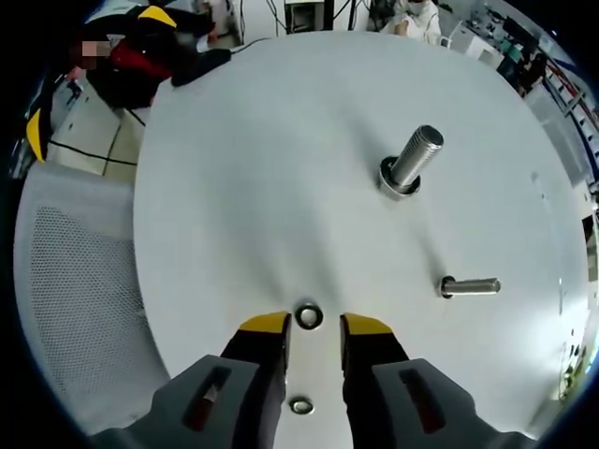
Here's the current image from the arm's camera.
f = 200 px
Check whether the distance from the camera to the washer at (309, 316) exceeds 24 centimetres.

No

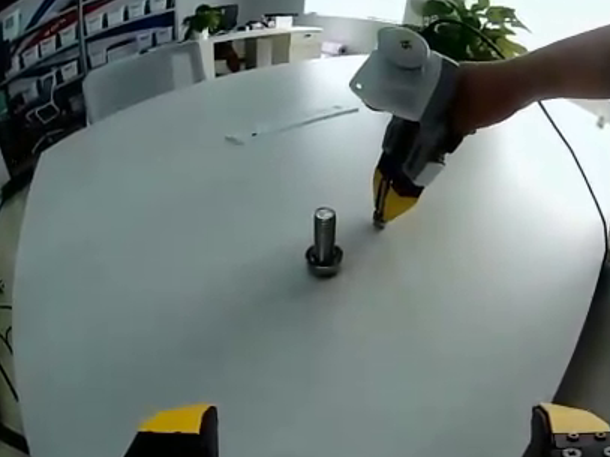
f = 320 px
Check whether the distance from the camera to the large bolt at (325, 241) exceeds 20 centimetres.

Yes

